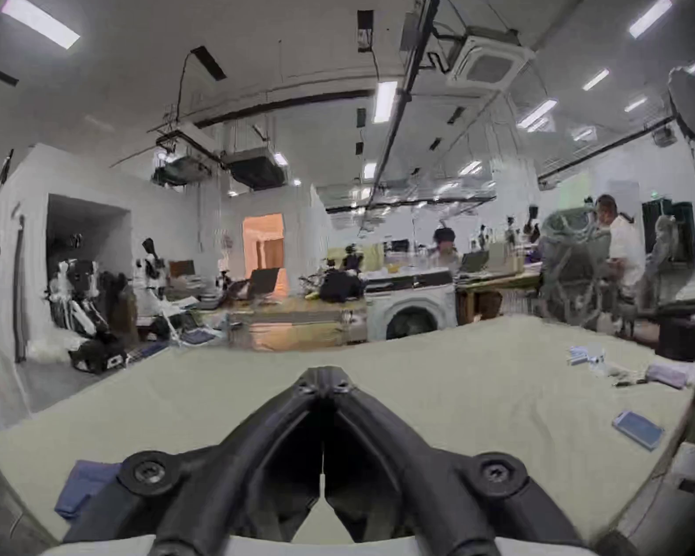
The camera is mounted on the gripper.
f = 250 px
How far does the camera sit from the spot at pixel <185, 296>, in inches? 155.5
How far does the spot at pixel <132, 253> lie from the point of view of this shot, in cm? 356.1
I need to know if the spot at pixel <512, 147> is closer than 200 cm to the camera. nope
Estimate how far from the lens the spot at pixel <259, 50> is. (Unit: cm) 332.7
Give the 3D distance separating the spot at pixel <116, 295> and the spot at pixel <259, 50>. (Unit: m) 5.388
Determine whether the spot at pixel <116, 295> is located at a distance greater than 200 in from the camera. nope
